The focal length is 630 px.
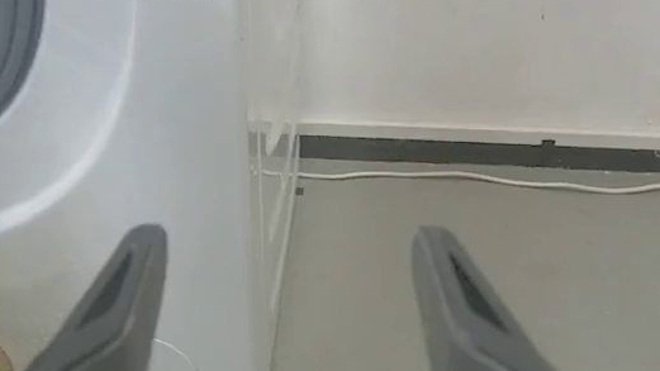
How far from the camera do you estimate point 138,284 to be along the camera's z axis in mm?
94

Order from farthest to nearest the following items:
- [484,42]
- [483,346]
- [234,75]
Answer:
1. [484,42]
2. [234,75]
3. [483,346]

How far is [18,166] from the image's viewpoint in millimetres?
461

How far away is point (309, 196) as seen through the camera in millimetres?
968

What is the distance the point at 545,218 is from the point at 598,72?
226mm

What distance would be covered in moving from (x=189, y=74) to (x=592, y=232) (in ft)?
2.32

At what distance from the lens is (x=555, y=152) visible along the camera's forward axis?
3.302ft

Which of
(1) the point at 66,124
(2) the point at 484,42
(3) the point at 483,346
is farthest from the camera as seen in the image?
(2) the point at 484,42

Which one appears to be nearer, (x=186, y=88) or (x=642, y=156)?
(x=186, y=88)

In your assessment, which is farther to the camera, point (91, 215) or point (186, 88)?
point (91, 215)

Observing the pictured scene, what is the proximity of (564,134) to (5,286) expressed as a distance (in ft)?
2.69

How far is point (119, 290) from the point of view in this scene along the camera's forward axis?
0.308 feet

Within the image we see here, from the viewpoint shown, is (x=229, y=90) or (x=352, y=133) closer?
(x=229, y=90)

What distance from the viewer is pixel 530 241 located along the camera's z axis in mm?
893

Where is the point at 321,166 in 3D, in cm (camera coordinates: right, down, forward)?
(-1.7, -3.1, 103.2)

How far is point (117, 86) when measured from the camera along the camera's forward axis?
1.360ft

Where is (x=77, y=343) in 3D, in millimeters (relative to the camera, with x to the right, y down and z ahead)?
(-34, 22, 81)

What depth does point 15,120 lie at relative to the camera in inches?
17.32

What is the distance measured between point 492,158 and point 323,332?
44.5 cm

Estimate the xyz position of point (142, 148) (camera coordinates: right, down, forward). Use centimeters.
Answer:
(-13.2, -2.6, 42.5)

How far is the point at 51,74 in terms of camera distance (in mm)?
418

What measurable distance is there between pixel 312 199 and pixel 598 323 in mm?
426

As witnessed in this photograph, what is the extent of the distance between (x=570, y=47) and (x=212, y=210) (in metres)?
0.67
